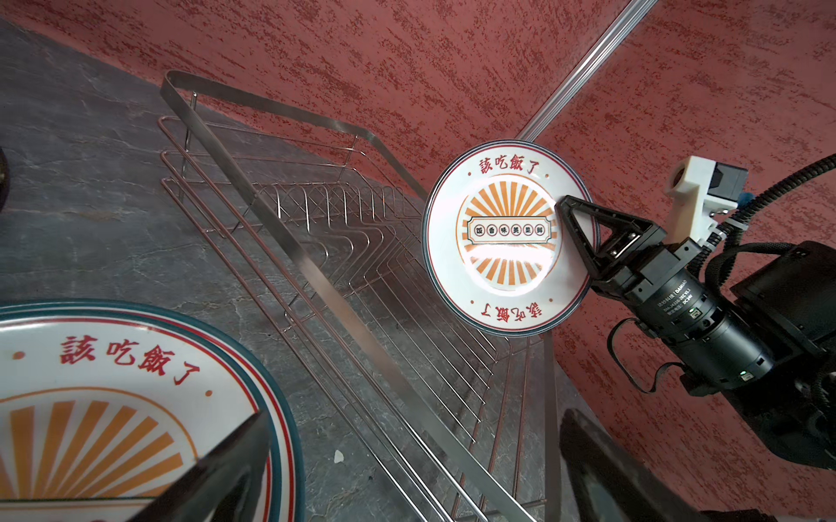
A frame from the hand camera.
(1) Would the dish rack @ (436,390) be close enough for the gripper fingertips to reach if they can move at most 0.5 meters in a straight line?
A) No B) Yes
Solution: B)
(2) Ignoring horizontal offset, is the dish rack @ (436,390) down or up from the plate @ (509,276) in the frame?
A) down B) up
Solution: A)
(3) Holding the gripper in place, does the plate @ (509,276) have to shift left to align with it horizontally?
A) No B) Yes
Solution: B)
